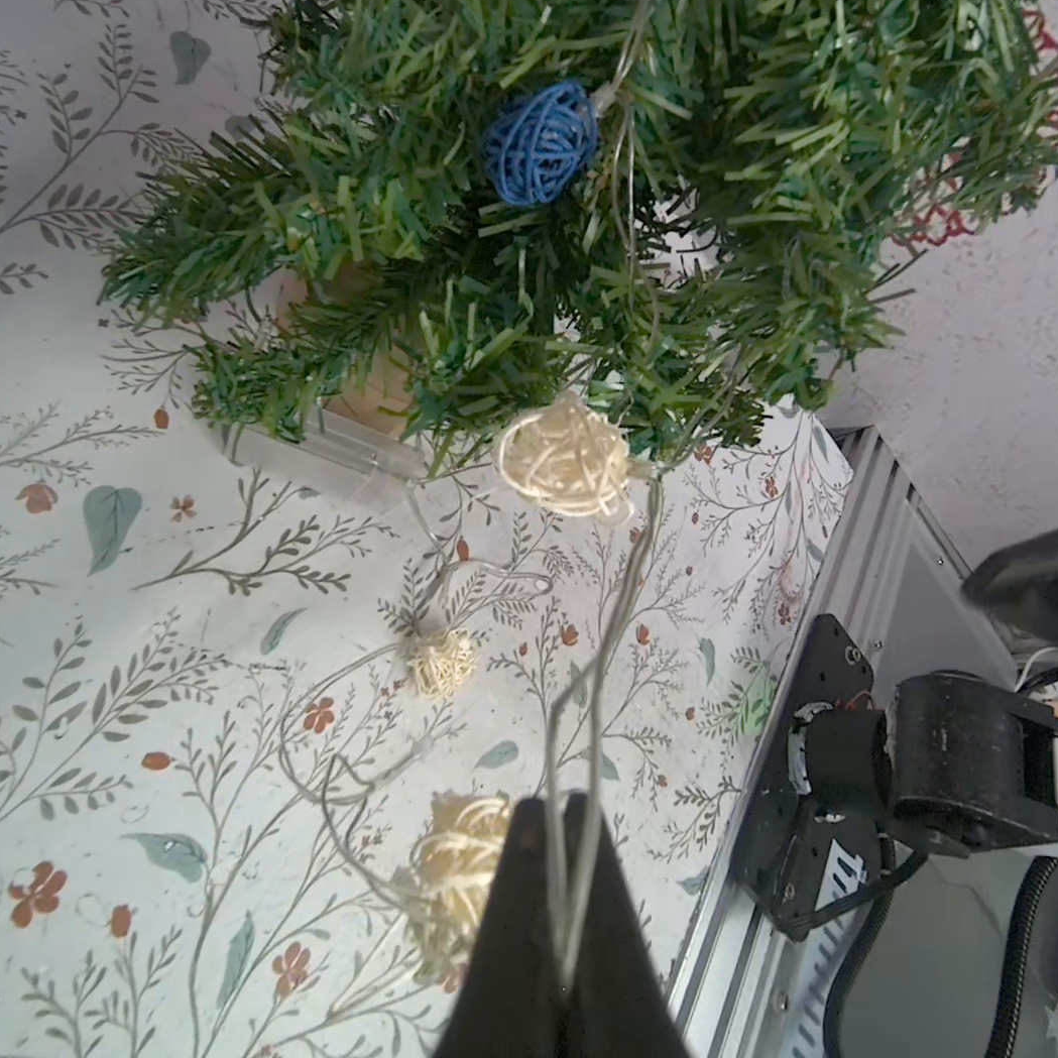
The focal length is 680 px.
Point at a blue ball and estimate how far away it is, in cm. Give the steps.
Position in the image: (542, 139)
Edge pixels: (488, 174), (597, 120)
Size in pixels = √((597 - 488)² + (174 - 120)²) = 122 px
True size ≈ 2.9 cm
Distance from the camera = focal length · true size / size in pixels = 680 · 2.9 / 122 = 16.2 cm
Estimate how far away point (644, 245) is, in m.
0.186
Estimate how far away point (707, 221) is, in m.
0.178
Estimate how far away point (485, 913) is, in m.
0.072
